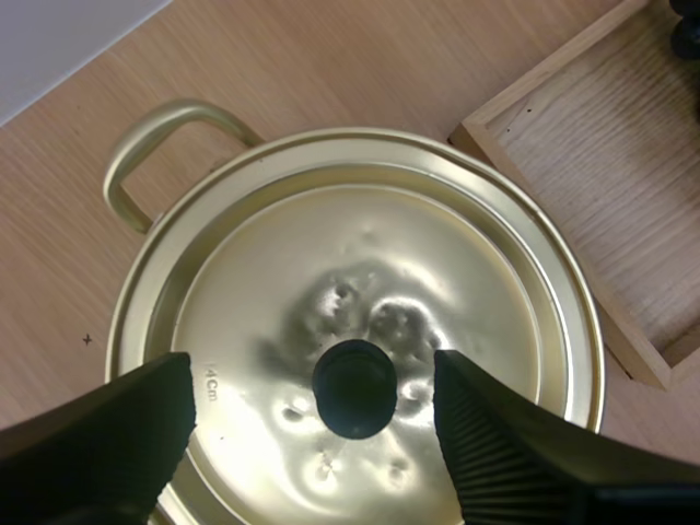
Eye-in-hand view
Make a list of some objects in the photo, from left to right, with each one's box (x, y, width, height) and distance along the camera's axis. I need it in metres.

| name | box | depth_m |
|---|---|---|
| black object | [0, 353, 195, 172] | 0.077 |
| gold metal pot | [105, 101, 499, 424] | 0.151 |
| black object | [312, 340, 85, 100] | 0.120 |
| black object | [434, 351, 266, 174] | 0.069 |
| wooden tray | [450, 0, 250, 388] | 0.217 |

